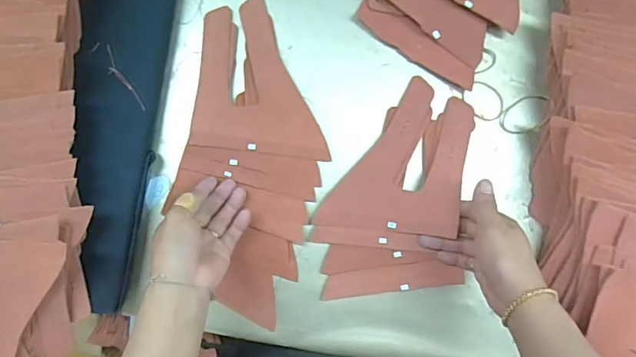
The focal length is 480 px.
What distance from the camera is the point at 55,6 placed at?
0.42 m

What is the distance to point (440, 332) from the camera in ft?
1.72

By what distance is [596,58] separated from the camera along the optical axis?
489mm

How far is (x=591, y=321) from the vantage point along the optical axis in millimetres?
503

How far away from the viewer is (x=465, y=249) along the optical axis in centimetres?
51.3

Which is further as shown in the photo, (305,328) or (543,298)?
(305,328)

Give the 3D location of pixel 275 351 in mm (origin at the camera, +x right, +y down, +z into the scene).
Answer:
(-46, 186, 503)

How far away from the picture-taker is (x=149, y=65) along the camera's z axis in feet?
1.61

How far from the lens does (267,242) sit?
1.708 ft

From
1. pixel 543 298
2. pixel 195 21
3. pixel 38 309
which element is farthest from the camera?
pixel 195 21

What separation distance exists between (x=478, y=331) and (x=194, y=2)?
47.2 centimetres

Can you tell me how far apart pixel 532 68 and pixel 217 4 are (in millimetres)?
347

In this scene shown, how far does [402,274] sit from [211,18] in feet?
1.13

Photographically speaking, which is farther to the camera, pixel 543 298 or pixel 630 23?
pixel 630 23

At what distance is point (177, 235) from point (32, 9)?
0.25m

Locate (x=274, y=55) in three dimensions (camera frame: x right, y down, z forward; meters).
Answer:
(-0.049, -0.134, 0.521)

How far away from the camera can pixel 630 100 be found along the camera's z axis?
1.610 feet

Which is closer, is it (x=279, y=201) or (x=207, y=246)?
(x=207, y=246)

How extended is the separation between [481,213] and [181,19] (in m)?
0.37

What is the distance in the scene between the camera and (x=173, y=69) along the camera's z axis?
1.698 feet

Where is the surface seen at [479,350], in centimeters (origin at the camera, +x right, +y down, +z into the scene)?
(16.9, 18.4, 52.5)

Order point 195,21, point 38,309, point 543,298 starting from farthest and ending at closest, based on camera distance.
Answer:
1. point 195,21
2. point 38,309
3. point 543,298

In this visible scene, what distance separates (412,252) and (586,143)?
193mm
